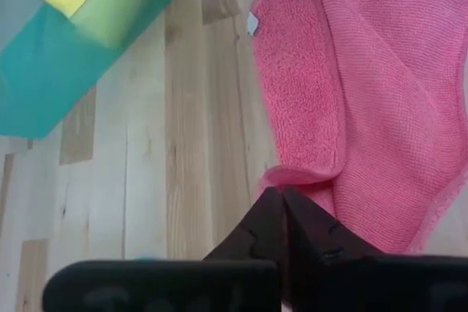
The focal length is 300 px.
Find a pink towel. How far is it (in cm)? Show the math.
Pixel: (362, 37)
Opposite edges: (269, 114), (465, 114)
Size in the image = 465 - 269 = 196 px
Real size ≈ 13.0 cm
Depth = focal length · real size / size in the image = 300 · 13.0 / 196 = 19.9 cm
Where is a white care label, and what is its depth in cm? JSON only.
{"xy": [252, 20], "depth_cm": 24.7}
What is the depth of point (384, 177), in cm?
19.1
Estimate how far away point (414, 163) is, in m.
0.19
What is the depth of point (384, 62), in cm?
20.2
